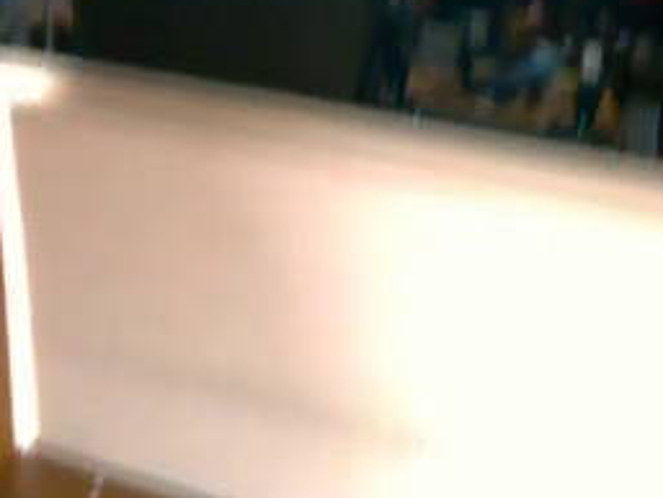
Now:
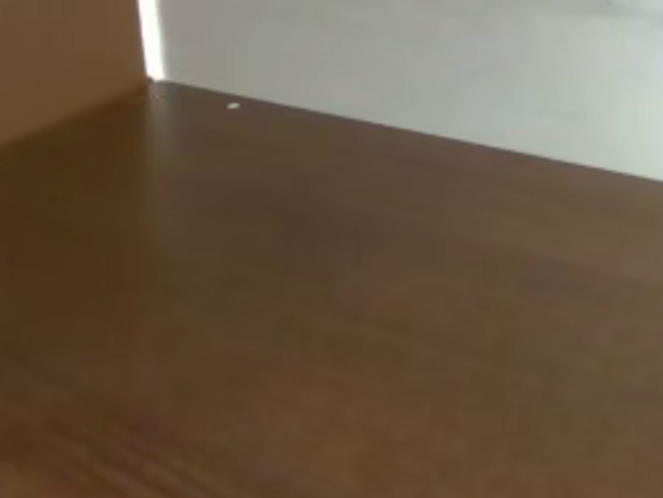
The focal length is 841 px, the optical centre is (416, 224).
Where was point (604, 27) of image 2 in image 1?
[408, 477]
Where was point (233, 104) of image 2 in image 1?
[97, 479]
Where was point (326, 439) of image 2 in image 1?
out of view
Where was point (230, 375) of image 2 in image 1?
out of view
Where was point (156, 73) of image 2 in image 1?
[25, 443]
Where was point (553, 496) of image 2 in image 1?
out of view
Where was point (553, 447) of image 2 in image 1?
out of view
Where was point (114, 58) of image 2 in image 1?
out of view
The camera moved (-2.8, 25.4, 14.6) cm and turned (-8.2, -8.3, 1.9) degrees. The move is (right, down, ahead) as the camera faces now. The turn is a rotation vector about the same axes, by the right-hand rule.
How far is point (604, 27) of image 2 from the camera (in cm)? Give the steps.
Same point in image 1: (408, 477)
Lens distortion: small
Corrected for the turn = (408, 477) rotated by (8.2, 8.3, -1.9) degrees = (535, 350)
Parallax in y = 350 - 27 = 323 px
Pixels from centre = 350 - 224 = 126 px
Depth = (focal length · move down - pixels from centre · move ahead) / parallax = (841 · 25.4 - 126 · 14.6) / 323 = (21361.4 - 1839.6) / 323 = 19521.8 / 323 = 60.4 cm
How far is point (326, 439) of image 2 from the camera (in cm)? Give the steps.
Same point in image 1: out of view, so can't triangulate
Depth by eye ≈ 36.7 cm
